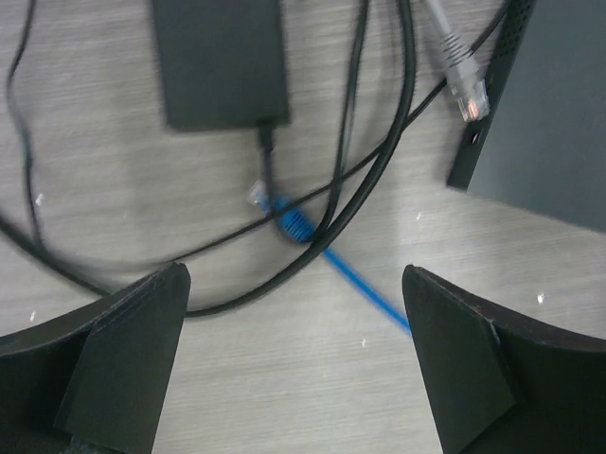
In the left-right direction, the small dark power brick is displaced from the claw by 34 millimetres left.
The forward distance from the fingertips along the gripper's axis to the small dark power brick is 89 millimetres.
